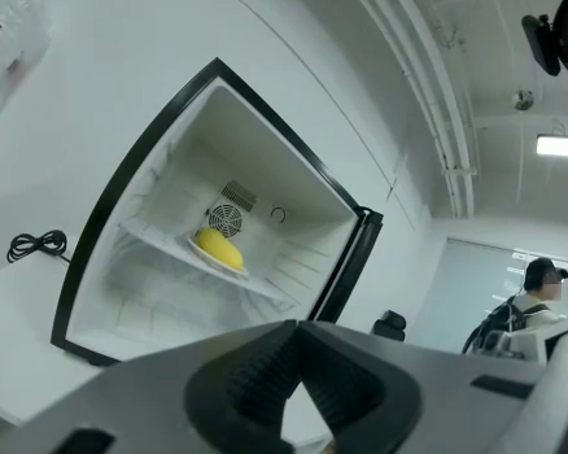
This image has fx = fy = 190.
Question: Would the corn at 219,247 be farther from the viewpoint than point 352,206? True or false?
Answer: false

